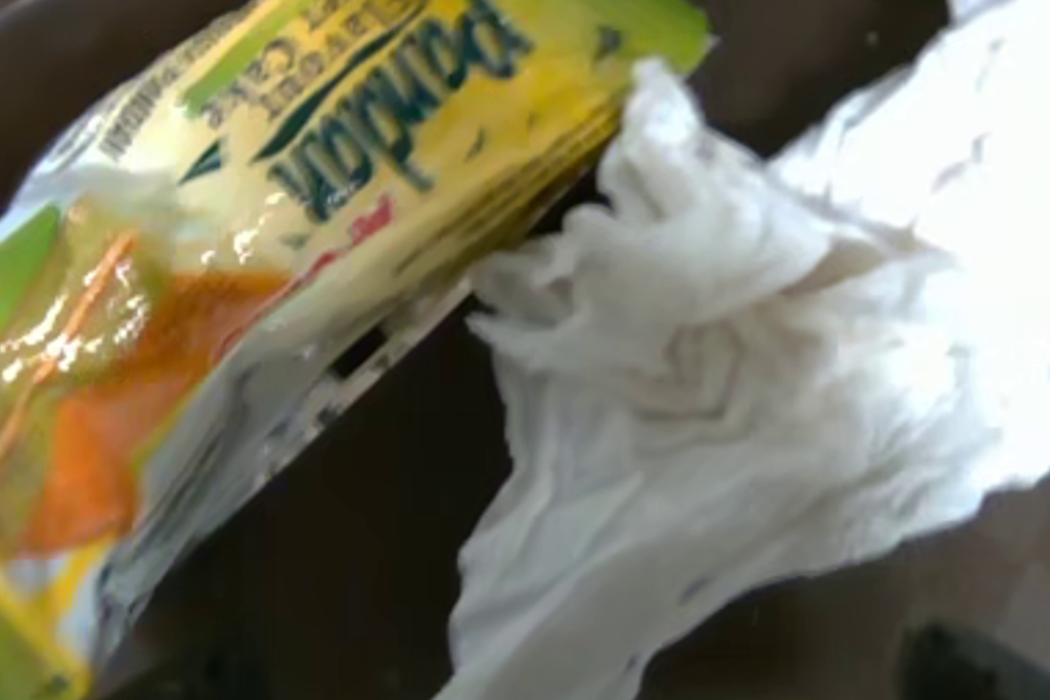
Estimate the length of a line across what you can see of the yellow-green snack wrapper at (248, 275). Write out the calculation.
Actual size ≈ 5.1 cm
Edges: (100, 105), (350, 392)
Size in the image = √((350 − 100)² + (392 − 105)²) = 381 px
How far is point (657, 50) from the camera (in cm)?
12.1
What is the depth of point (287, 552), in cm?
13.0
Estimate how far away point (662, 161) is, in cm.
10.6
